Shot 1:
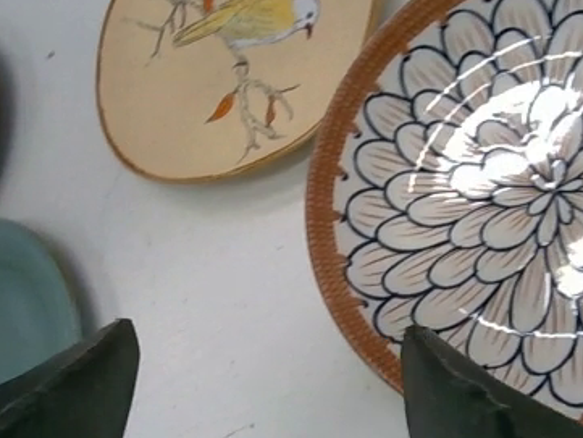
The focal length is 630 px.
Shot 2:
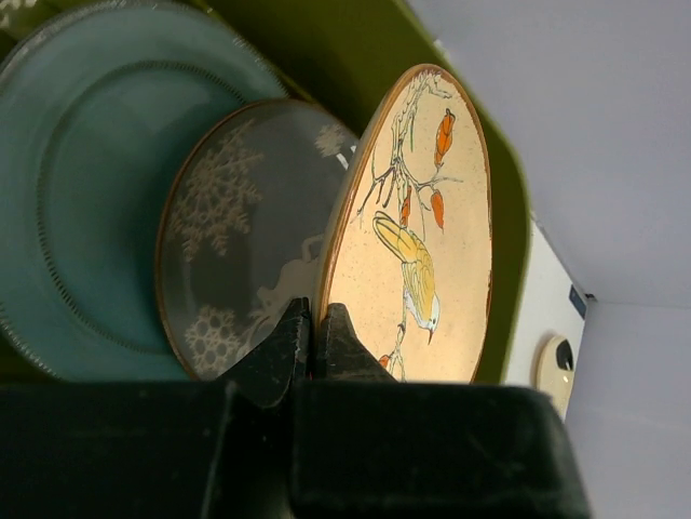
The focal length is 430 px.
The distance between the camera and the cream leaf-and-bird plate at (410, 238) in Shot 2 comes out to 206 millimetres.
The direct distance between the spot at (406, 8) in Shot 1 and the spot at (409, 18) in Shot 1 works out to 4 millimetres.
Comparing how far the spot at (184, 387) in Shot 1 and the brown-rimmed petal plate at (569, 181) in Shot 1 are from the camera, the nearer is the brown-rimmed petal plate at (569, 181) in Shot 1.
